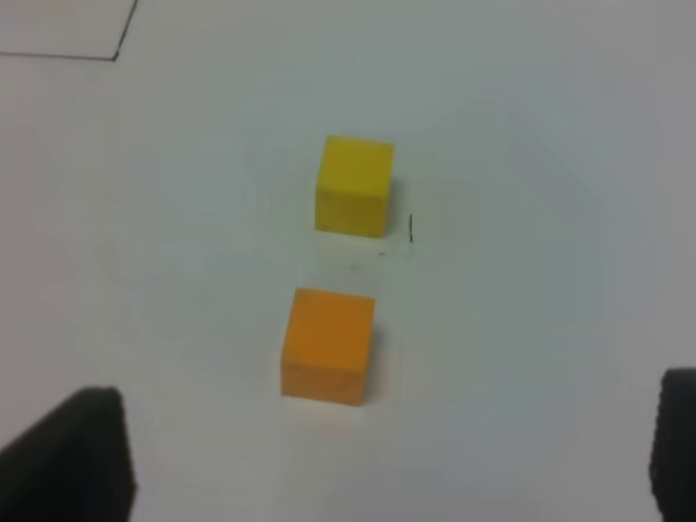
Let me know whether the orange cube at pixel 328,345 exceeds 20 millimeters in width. Yes.
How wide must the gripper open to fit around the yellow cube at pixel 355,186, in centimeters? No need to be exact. Around 4 centimeters, I'd say.
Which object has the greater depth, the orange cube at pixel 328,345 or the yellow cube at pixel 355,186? I'd go with the yellow cube.
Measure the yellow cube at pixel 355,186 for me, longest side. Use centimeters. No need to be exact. About 6 centimeters, I think.
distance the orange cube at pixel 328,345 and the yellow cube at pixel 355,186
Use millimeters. Best guess: 100 millimeters.
